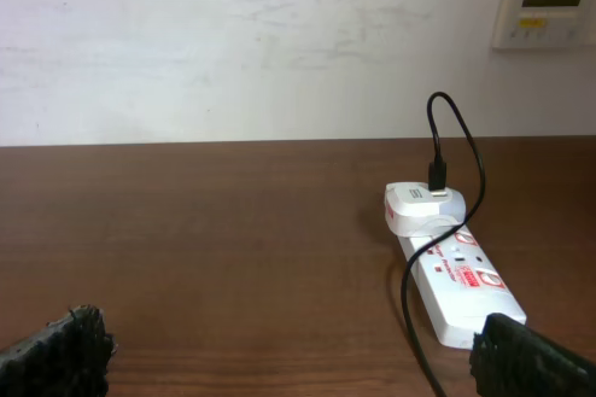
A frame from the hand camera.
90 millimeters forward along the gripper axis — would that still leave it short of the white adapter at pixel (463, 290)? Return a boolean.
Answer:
true
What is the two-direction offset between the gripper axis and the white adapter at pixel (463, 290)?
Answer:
right 129 millimeters and down 128 millimeters
